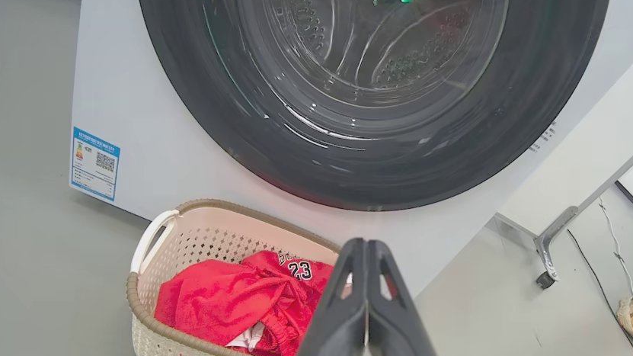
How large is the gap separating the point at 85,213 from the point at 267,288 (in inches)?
12.50

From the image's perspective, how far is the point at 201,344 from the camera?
362mm

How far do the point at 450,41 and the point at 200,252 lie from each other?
44.6cm

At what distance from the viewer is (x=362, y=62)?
483mm

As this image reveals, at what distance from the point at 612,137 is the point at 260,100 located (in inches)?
39.41

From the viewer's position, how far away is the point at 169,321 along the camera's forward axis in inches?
17.53

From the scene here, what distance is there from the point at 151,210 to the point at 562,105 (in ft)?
1.901

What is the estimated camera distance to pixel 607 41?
0.372 metres

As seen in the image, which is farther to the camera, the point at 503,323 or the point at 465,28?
the point at 503,323

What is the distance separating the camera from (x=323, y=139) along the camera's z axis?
471mm

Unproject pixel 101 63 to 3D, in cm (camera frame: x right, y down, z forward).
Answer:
(-25.7, -13.6, 49.8)

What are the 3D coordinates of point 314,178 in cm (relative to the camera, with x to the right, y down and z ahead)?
(0.0, 0.3, 47.5)

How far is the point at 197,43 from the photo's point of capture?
1.442ft

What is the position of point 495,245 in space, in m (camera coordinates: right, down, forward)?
(0.581, 0.221, 1.112)

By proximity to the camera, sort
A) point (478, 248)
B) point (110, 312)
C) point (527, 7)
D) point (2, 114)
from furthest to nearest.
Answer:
point (478, 248) > point (2, 114) > point (110, 312) > point (527, 7)

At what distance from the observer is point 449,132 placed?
433mm

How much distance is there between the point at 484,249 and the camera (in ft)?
3.500

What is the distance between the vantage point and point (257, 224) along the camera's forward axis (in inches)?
21.96

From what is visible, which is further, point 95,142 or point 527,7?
point 95,142

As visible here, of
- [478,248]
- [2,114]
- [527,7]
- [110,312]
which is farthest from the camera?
[478,248]

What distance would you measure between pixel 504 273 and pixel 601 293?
55.2 cm

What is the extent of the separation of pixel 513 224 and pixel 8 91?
130.8 centimetres
